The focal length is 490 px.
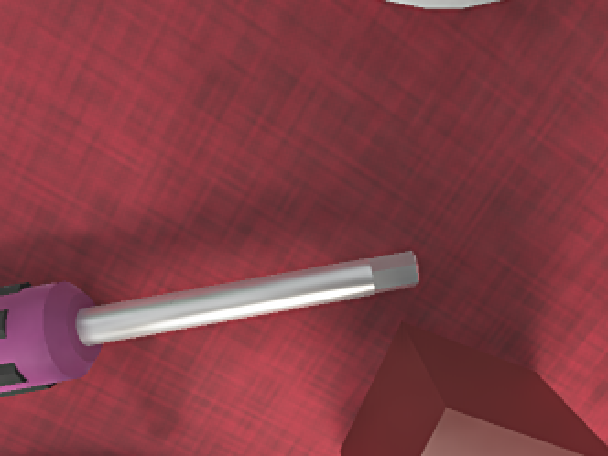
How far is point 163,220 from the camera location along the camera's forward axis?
116 mm

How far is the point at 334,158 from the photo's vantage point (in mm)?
113

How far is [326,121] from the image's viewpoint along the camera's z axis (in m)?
0.11

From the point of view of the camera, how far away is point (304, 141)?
0.368 feet

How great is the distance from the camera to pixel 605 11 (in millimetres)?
107

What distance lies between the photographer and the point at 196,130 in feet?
0.37

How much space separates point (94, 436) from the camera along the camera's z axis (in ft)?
0.41

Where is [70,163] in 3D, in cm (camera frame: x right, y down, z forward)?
(-5.0, -1.3, 11.3)

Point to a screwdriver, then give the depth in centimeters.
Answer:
[65, 330], 10.1 centimeters

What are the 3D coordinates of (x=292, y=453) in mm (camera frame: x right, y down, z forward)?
(-3, 60, 128)

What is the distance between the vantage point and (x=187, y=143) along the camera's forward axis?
0.11m
